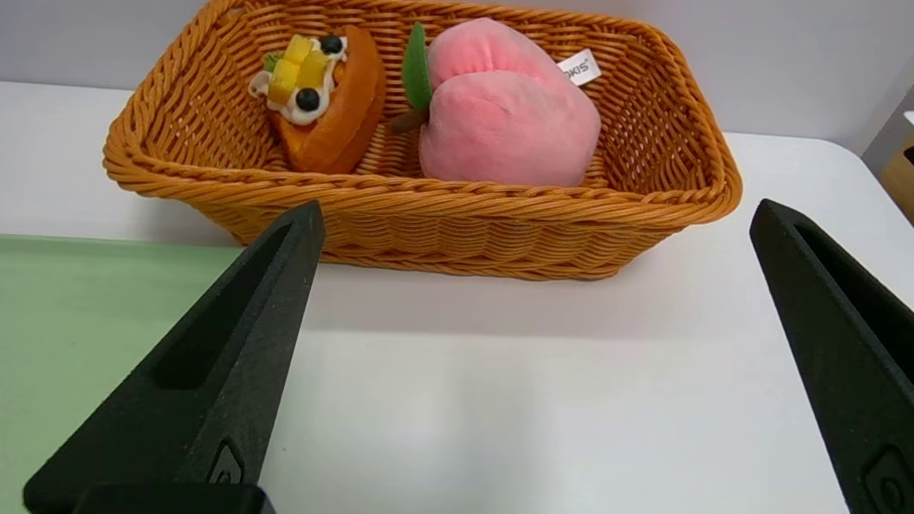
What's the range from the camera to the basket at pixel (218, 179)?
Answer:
235mm.
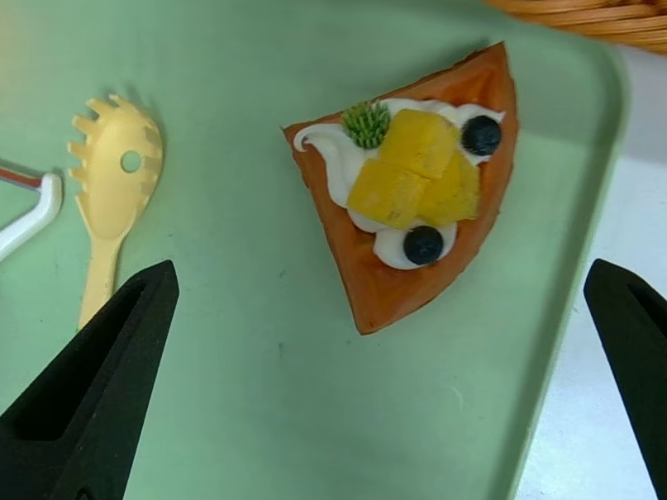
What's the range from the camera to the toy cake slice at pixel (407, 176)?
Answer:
168mm.
